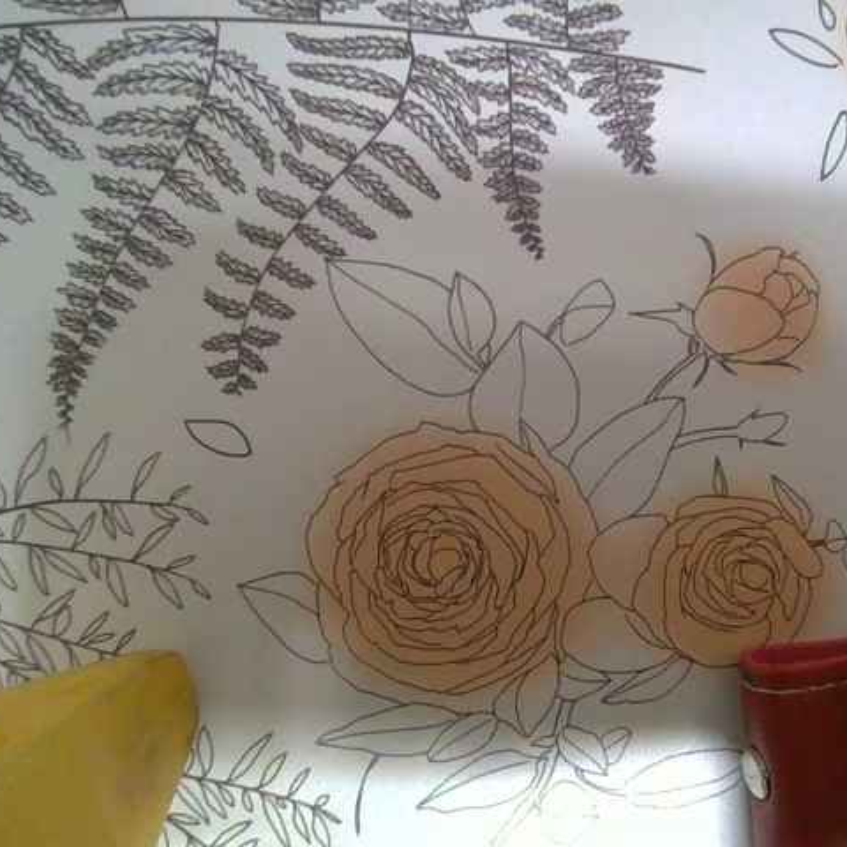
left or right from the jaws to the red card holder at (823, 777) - right
